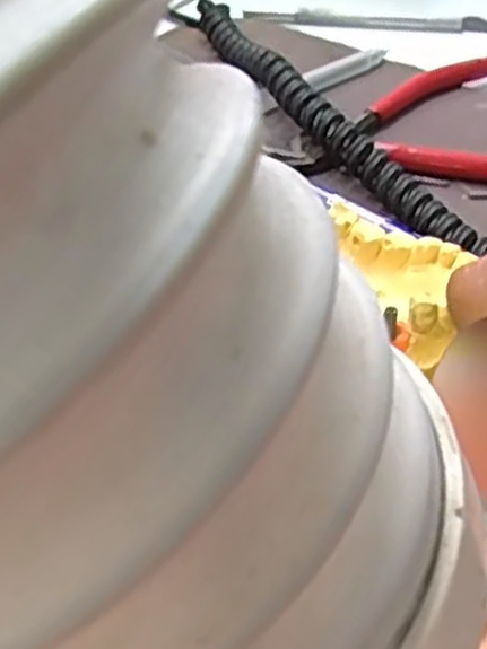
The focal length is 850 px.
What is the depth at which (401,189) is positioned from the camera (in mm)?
315

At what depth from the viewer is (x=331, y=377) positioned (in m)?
0.068

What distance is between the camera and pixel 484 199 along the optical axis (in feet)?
1.086

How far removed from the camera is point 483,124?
37.2 cm

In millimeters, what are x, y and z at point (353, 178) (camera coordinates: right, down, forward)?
(43, -57, 332)

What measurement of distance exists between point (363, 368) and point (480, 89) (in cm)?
35.4

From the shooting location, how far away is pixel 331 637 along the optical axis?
0.227ft

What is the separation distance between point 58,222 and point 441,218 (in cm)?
26.9

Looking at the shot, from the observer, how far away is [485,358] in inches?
5.08

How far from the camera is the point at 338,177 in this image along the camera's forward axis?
0.338m

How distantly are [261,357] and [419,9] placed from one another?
504mm

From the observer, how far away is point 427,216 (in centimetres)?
30.6

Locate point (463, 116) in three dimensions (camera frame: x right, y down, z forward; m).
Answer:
(0.098, -0.093, 0.378)

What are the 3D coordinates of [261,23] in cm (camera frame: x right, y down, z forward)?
(1.0, -15.7, 44.3)

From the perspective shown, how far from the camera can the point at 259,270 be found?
6.1 centimetres
